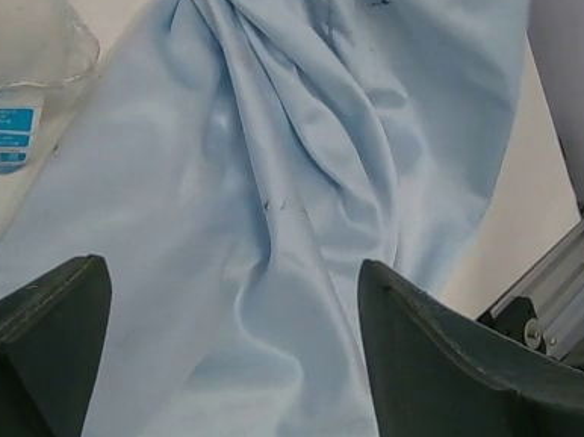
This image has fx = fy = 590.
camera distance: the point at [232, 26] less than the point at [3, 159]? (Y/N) N.
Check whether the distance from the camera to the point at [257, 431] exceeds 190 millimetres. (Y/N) Y.
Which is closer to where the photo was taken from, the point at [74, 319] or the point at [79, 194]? The point at [74, 319].
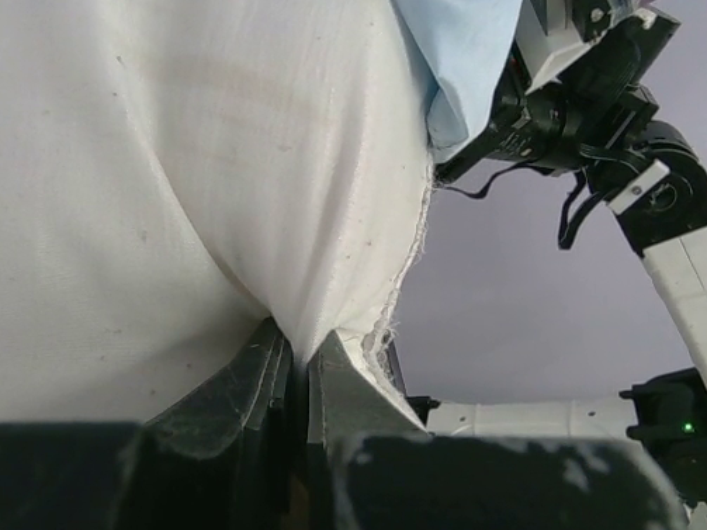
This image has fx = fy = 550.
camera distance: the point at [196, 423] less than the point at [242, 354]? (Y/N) Y.
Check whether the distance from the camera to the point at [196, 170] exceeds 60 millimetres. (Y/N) Y.
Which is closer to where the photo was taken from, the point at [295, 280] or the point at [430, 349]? The point at [295, 280].
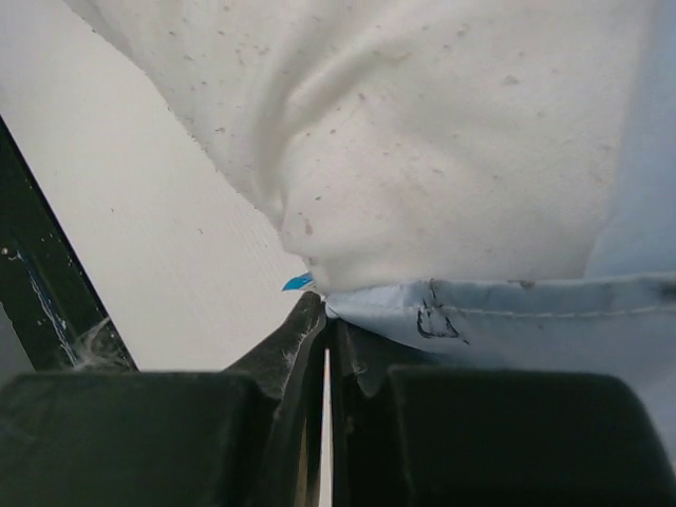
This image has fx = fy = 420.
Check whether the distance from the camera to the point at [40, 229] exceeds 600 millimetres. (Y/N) N.
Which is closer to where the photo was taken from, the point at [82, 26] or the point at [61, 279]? The point at [82, 26].
